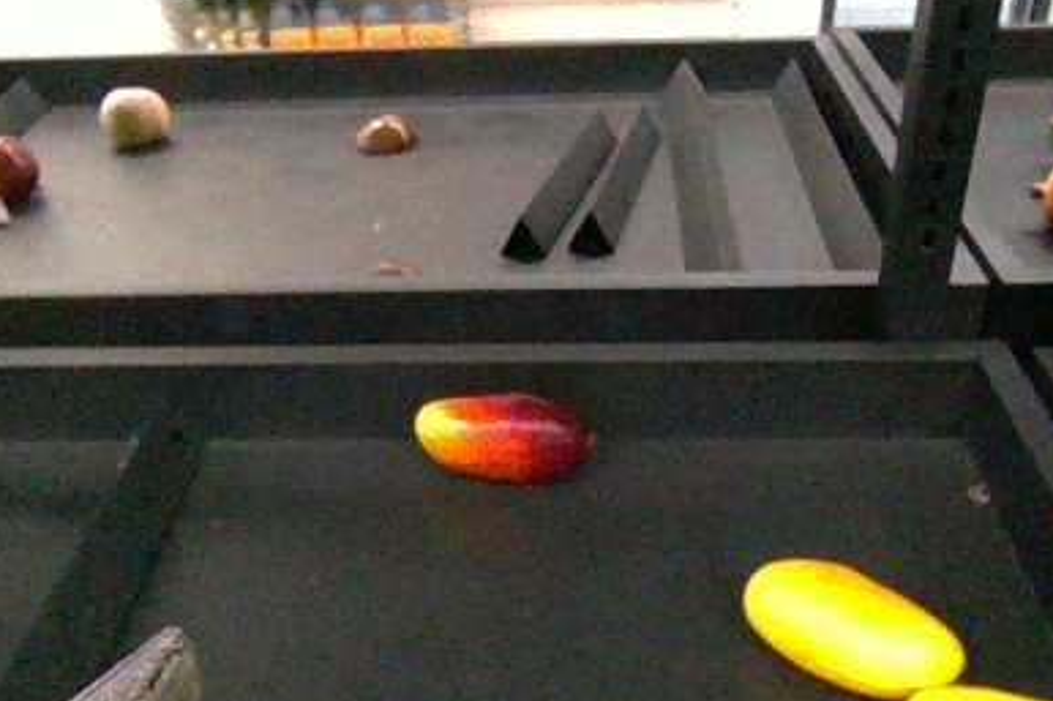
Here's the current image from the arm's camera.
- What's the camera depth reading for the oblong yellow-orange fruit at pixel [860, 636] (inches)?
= 23.5
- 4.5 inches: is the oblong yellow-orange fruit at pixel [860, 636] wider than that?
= Nope.
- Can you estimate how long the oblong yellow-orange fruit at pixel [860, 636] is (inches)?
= 4.8
